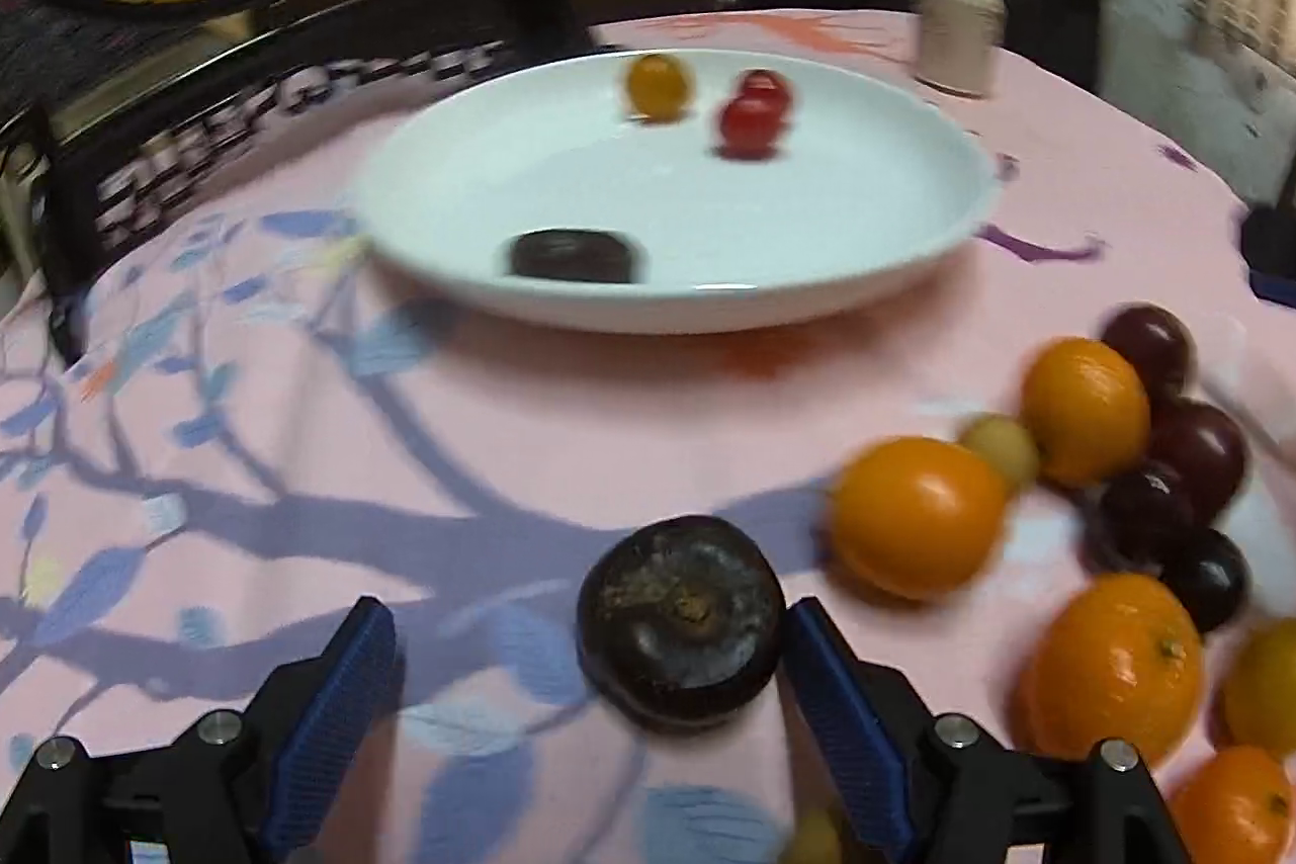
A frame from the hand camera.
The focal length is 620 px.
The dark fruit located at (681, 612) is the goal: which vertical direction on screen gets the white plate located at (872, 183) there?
down
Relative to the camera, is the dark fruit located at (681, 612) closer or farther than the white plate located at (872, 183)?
closer
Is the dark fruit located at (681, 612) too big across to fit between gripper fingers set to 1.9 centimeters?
yes
